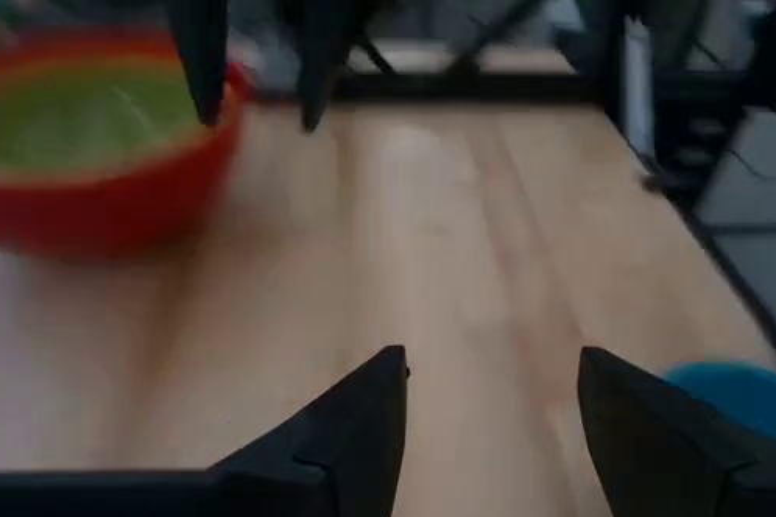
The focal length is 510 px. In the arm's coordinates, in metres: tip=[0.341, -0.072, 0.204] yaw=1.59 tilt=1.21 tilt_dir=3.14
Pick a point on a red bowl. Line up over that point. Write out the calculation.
Red bowl: pixel (55, 217)
Where the gripper would land: below the picture
Offset right in the picture ≈ -0.265 m
Offset up in the picture ≈ 0.201 m
Picture right, in the arm's axes = (cos(yaw), sin(yaw)) = (cos(1.59), sin(1.59)) = (-0.019, 1.000)
Picture up, in the arm's axes = (-sin(yaw), cos(yaw)) = (-1.000, -0.019)
Move = offset right × picture right + offset up × picture up = -0.265 × (-0.019, 1.000) + 0.201 × (-1.000, -0.019) = (-0.196, -0.269) m
Goal = tip + move = (0.341, -0.072) + (-0.196, -0.269) = (0.145, -0.341) m
Length of the move = √((-0.196)² + (-0.269)²) = 0.333 m
Lined up to begin with (within 0.02 m)? 0.333 ≥ 0.02, so no
